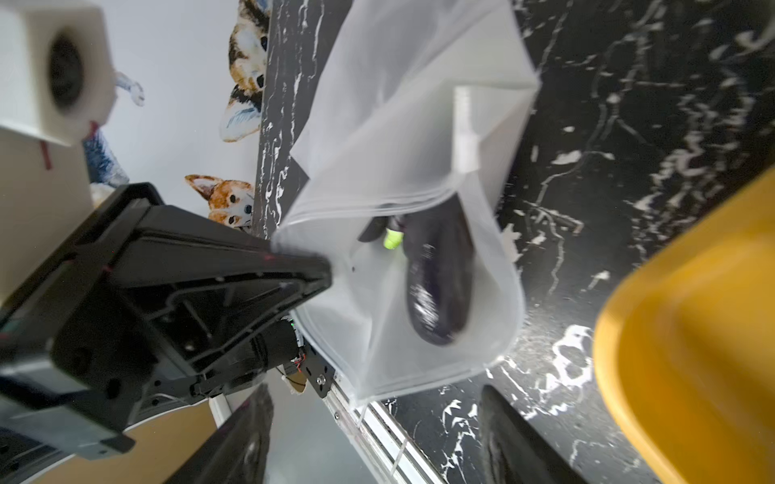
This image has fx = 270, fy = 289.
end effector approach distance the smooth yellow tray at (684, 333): 5.1 centimetres
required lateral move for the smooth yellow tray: right
